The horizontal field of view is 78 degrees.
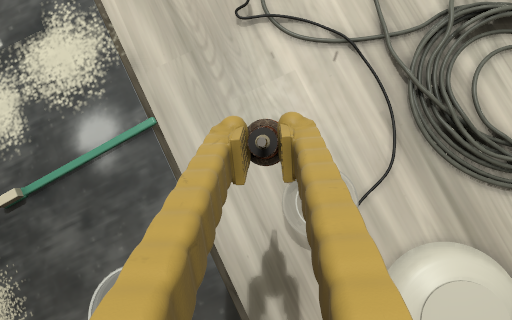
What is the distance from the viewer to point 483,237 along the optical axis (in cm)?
56.6

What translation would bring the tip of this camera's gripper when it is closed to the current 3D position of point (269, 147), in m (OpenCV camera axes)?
(0.004, 0.004, -0.012)

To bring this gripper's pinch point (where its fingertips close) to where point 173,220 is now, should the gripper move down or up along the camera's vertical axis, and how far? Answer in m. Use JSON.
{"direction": "down", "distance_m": 0.035}

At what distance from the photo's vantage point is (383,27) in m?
0.616

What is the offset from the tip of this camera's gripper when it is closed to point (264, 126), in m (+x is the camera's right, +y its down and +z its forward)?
(0.000, -0.011, -0.012)

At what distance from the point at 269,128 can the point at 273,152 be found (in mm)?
17

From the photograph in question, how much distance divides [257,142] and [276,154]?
0.132ft

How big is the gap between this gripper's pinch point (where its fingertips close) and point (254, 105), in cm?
41.0

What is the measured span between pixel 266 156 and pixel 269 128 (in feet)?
0.065

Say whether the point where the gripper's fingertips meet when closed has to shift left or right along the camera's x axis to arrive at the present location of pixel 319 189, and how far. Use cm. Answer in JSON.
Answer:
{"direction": "right", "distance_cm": 2.1}

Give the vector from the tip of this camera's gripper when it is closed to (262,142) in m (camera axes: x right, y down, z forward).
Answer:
(-0.001, 0.001, -0.025)

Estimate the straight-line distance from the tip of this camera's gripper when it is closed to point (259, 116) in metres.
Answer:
0.402

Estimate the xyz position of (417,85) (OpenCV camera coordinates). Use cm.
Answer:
(30.1, -13.9, 59.0)

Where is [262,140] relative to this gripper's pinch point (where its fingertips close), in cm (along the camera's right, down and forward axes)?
(-0.1, 0.0, -2.5)

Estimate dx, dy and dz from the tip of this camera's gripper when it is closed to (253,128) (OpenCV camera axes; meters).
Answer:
(-0.008, -0.012, 0.013)

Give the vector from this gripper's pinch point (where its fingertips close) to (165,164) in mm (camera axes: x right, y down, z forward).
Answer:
(-100, 17, 98)

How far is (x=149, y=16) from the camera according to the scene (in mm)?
676

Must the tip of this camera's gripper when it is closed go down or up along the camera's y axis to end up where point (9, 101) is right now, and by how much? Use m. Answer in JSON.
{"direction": "up", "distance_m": 0.053}

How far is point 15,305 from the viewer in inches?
12.77

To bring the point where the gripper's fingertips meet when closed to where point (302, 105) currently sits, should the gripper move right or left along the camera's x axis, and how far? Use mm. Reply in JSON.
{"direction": "right", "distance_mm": 86}
